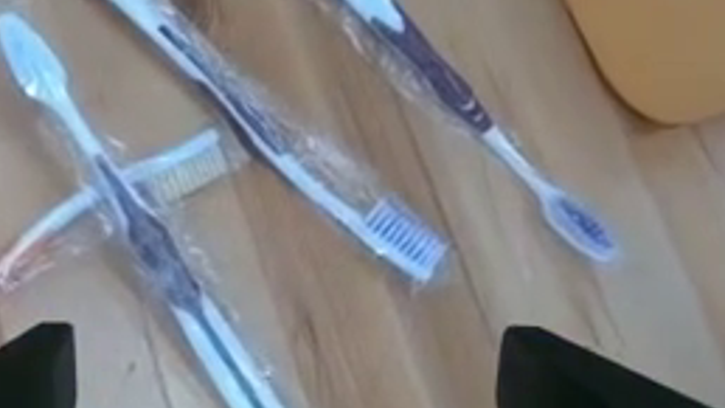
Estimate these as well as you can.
Compute the depth of the surface at (546, 370) in camera coordinates. I need it in inches. Round it. Return JSON.
Answer:
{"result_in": 4}
Estimate the distance between the camera and the surface at (386, 43). I need it in inches. Round it. Return JSON.
Answer:
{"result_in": 14}
How far is the surface at (397, 260) away from the surface at (386, 43)? I need it in inches. Round it. Return JSON.
Answer:
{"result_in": 3}
